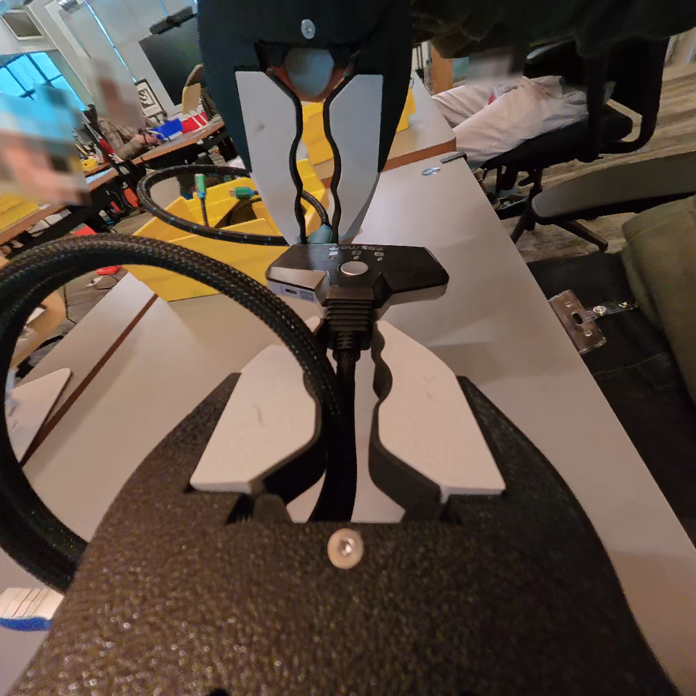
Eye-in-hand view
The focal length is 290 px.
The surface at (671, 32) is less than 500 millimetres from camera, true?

yes

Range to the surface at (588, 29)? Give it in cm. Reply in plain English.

The z-distance from the camera to the surface at (588, 29) is 21.8 centimetres.

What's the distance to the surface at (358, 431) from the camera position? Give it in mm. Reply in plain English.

The distance from the camera to the surface at (358, 431) is 246 millimetres.

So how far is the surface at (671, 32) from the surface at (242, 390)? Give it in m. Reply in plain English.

A straight line from the surface at (671, 32) to the surface at (242, 390) would be 0.397 metres long.

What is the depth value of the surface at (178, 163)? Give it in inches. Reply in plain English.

From where the picture was taken, the surface at (178, 163) is about 119.7 inches away.

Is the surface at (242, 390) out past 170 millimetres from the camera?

no

